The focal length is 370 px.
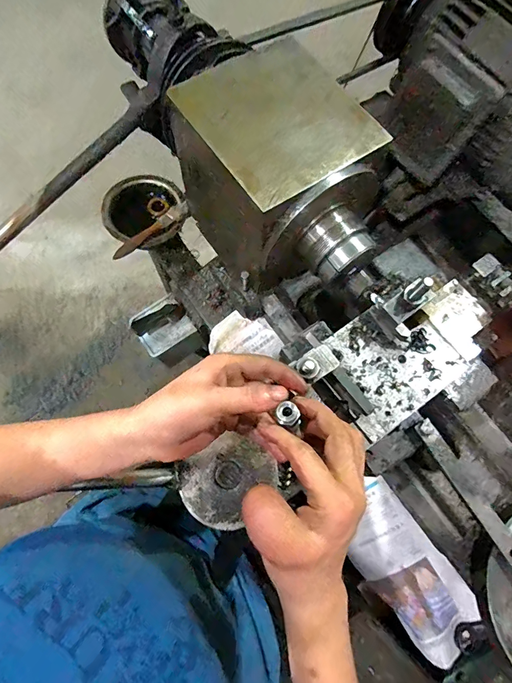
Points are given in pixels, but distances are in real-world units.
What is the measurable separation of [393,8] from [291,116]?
0.346 metres

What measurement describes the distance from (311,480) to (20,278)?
1490 mm

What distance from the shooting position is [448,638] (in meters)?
0.470

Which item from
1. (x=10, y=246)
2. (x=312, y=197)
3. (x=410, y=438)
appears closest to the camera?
(x=312, y=197)

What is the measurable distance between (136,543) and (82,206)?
1.335 metres

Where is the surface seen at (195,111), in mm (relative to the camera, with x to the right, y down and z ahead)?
(-59, -225, 364)

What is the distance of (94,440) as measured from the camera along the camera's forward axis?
0.918ft

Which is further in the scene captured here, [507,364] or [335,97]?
[507,364]

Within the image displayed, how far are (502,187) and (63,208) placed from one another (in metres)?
1.367

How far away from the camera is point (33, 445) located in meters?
0.291

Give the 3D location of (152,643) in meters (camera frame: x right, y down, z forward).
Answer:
(-0.075, 0.216, 0.267)

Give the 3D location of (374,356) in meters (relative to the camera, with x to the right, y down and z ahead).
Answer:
(0.124, 0.015, 0.391)

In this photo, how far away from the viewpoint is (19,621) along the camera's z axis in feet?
0.708

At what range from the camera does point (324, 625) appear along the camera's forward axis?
9.67 inches

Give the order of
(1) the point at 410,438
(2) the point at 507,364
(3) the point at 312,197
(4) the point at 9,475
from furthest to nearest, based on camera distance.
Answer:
(2) the point at 507,364 → (1) the point at 410,438 → (3) the point at 312,197 → (4) the point at 9,475

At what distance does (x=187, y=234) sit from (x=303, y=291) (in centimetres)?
26.0

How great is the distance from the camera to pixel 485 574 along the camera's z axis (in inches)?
15.16

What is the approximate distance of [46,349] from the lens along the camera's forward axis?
136.1cm

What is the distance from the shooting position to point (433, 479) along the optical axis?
1.467 ft

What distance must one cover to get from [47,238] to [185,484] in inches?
52.30

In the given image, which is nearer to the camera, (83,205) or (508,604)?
(508,604)

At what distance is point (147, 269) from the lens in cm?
144.2

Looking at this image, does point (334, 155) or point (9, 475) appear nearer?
point (9, 475)
